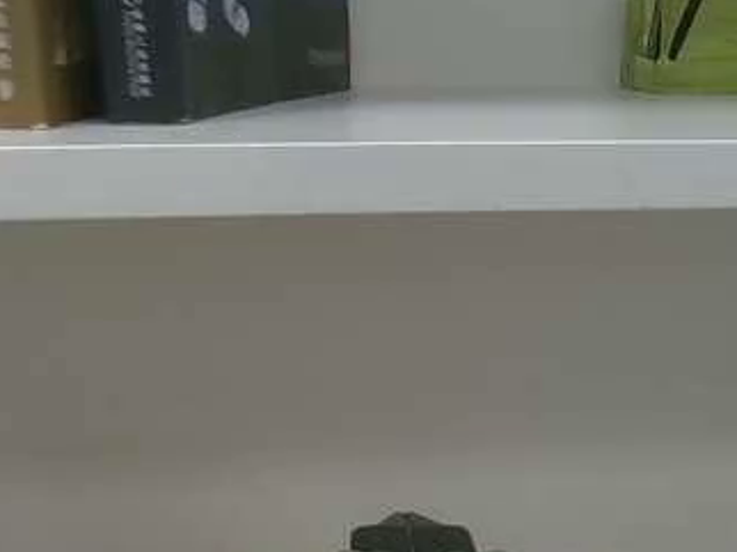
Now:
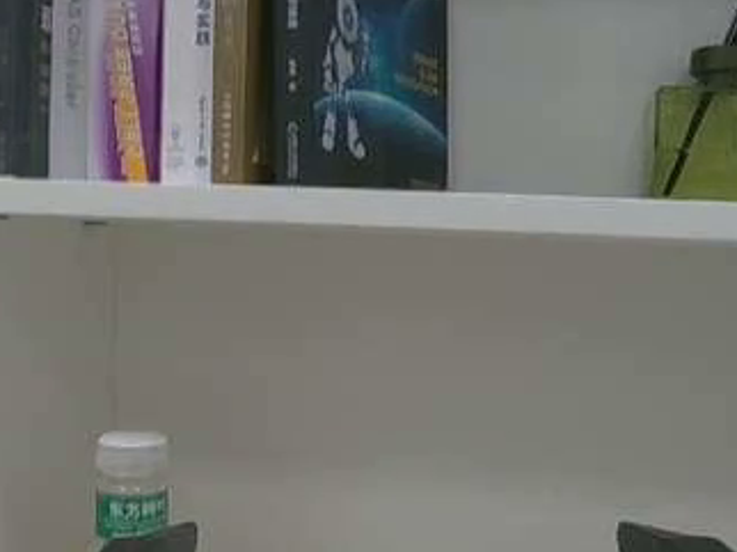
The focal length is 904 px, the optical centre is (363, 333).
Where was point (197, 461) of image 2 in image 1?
[4, 473]
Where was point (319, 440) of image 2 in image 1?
[182, 426]
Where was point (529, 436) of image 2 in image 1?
[470, 390]
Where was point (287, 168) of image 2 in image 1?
[127, 76]
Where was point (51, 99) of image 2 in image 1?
out of view
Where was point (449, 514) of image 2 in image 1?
[369, 498]
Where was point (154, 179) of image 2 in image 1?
out of view
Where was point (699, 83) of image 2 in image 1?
out of view
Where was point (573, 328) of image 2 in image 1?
[526, 244]
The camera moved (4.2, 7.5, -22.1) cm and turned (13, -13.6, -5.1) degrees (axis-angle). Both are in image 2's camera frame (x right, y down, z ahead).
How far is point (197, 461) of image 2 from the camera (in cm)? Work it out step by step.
Same point in image 1: (4, 473)
Lens distortion: small
Without the rotation = (4, 473) rotated by (-13, 13.6, 5.1) degrees = (203, 654)
Parallax in y = 654 − 461 = 193 px
Pixels from centre = 654 − 333 = 321 px
Depth = (focal length × move down − pixels from centre × move ahead) ÷ parallax = (904 × 7.5 − 321 × (-22.1)) ÷ 193 = (6780 − (-7094.1)) ÷ 193 = 13874.1 ÷ 193 = 71.9 cm
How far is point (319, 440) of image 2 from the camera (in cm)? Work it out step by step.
Same point in image 1: (182, 426)
Lens distortion: small
Without the rotation = (182, 426) rotated by (-13, 13.6, 5.1) degrees = (379, 631)
Parallax in y = 631 − 440 = 191 px
Pixels from centre = 631 − 333 = 298 px
Depth = (focal length × move down − pixels from centre × move ahead) ÷ parallax = (904 × 7.5 − 298 × (-22.1)) ÷ 191 = (6780 − (-6585.8)) ÷ 191 = 13365.8 ÷ 191 = 70.0 cm
